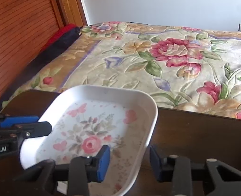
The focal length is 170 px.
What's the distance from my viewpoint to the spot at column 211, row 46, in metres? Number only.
0.798

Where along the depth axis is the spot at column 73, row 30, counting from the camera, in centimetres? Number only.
103.3

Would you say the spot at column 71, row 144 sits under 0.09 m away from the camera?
Nope.

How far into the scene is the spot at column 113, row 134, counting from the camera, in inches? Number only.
7.8

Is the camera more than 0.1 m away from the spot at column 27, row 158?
Yep.

